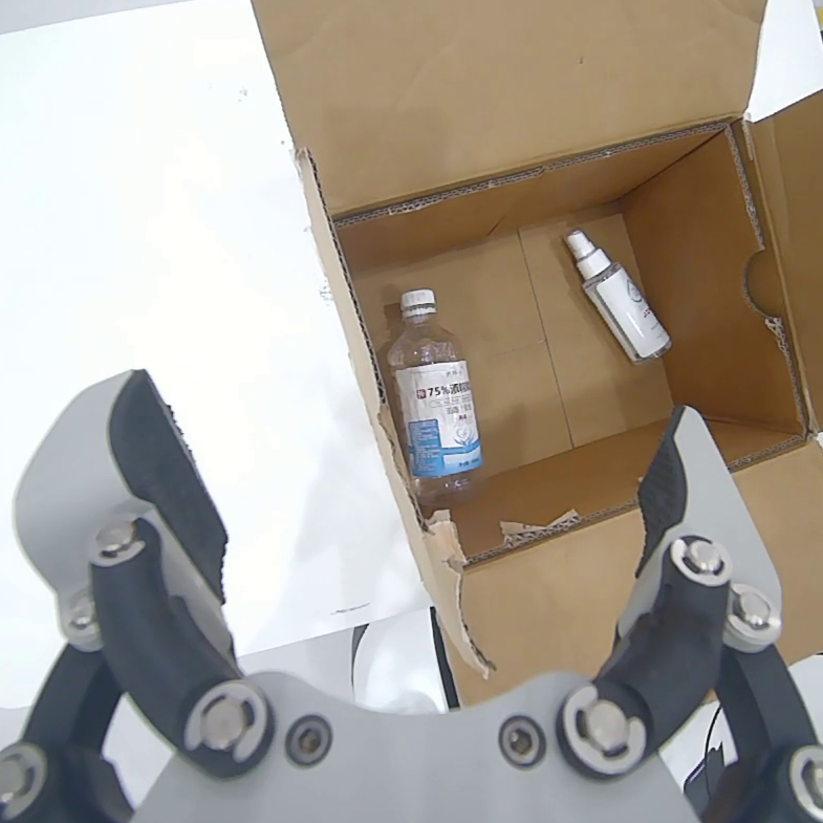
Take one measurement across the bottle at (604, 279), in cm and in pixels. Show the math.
Physical size ≈ 14.1 cm
Opposite edges: (572, 230), (655, 357)
Size in pixels = √((655 - 572)² + (357 - 230)²) = 152 px
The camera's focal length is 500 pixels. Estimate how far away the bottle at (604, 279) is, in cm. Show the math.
Depth = focal length · physical size / size in pixels = 500 · 14.1 / 152 = 46.4 cm
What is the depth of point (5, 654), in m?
0.428
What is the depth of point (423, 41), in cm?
26.1
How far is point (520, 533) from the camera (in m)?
0.332
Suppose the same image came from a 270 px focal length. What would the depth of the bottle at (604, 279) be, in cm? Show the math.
Depth = focal length · physical size / size in pixels = 270 · 14.1 / 152 = 25.0 cm
